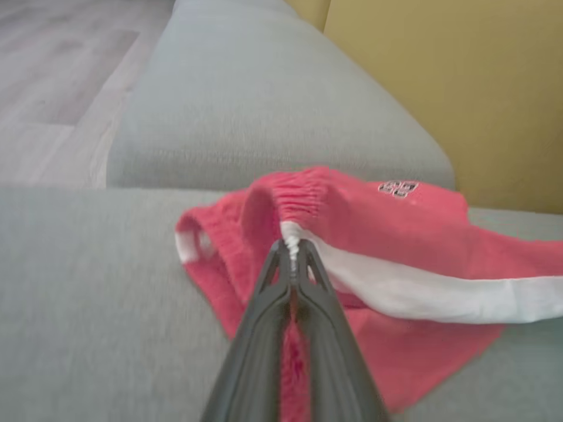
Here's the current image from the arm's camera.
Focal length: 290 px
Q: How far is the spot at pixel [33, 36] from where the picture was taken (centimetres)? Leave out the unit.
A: 144.0
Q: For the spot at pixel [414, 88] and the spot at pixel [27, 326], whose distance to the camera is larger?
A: spot at pixel [414, 88]
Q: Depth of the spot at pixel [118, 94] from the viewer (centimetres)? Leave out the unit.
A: 116.1
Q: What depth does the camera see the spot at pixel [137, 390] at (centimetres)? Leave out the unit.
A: 12.6
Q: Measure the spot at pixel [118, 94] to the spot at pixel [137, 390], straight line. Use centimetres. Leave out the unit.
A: 130.9
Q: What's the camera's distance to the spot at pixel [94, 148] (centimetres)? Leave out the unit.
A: 87.6
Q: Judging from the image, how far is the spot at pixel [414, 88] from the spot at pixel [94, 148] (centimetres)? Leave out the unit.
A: 90.7
